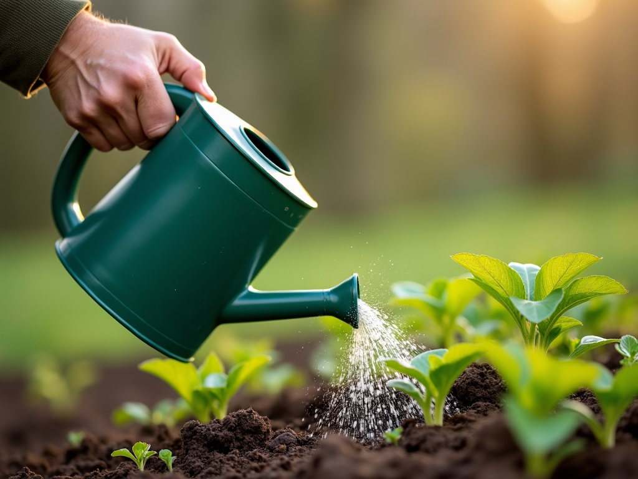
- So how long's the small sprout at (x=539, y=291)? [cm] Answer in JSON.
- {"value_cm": 17.1}
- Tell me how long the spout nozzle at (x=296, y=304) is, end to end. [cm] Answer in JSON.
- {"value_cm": 14.5}
